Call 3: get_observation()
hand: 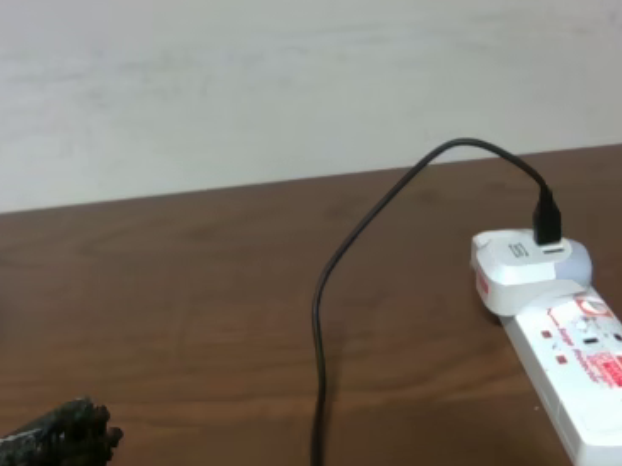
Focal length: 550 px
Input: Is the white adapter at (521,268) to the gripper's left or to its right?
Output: Right.
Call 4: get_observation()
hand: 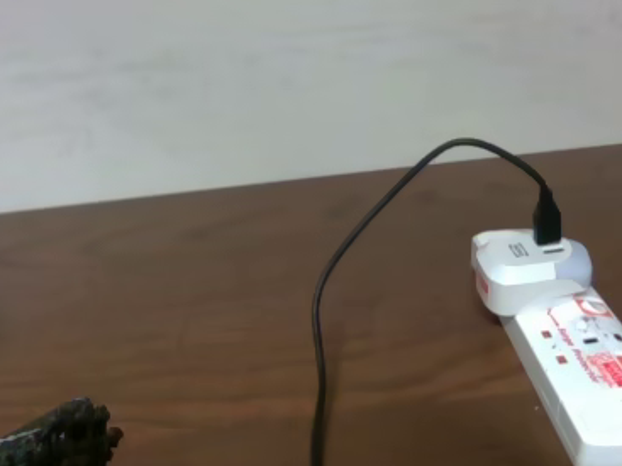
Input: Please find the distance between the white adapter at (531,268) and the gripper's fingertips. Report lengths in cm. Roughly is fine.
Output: About 26 cm.
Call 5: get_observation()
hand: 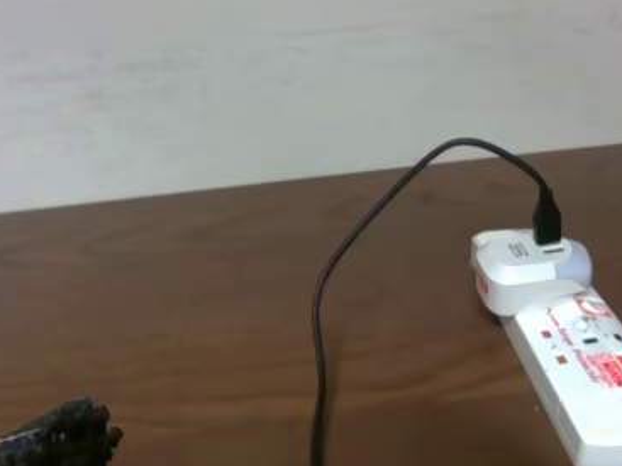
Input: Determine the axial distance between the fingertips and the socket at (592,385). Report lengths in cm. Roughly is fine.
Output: About 16 cm.
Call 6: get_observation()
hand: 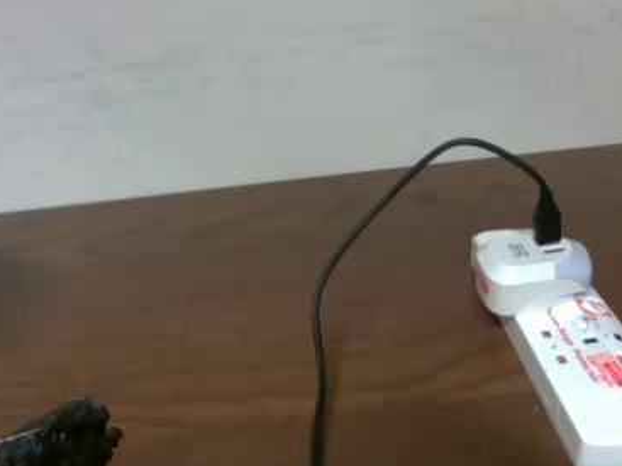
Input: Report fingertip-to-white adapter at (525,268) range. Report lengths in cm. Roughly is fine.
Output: About 26 cm.
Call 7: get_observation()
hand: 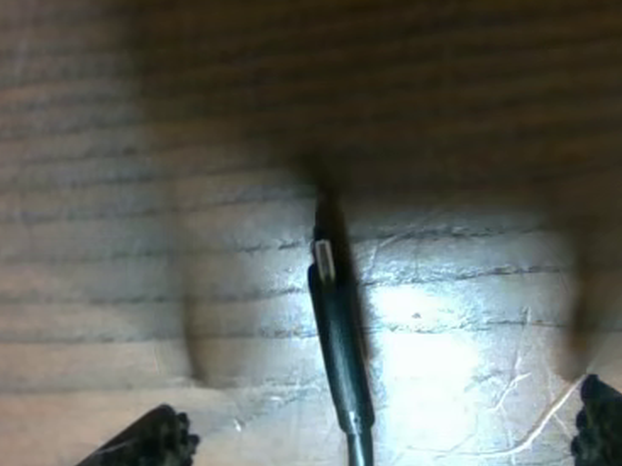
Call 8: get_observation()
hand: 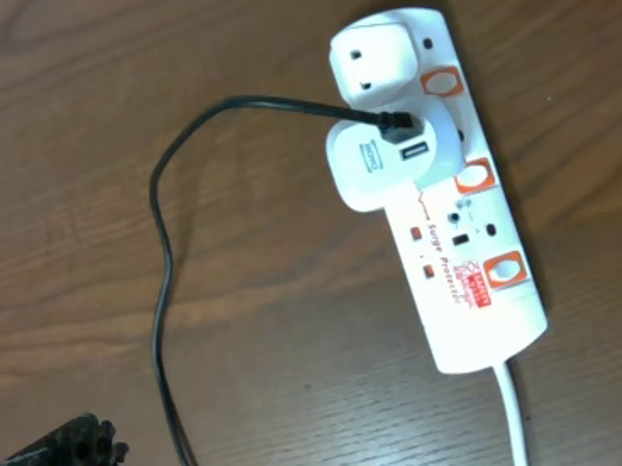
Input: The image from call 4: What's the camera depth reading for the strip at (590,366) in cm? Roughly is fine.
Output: About 29 cm.
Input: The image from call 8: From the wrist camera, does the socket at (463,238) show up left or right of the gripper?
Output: Right.
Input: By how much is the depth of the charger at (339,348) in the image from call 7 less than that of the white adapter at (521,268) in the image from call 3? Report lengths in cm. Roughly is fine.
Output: 24 cm.
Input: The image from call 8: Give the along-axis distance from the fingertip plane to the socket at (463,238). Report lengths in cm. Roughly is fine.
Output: About 20 cm.
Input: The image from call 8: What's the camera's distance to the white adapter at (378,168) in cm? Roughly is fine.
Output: About 28 cm.
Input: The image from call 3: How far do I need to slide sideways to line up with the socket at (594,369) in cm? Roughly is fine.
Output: Right: 12 cm.
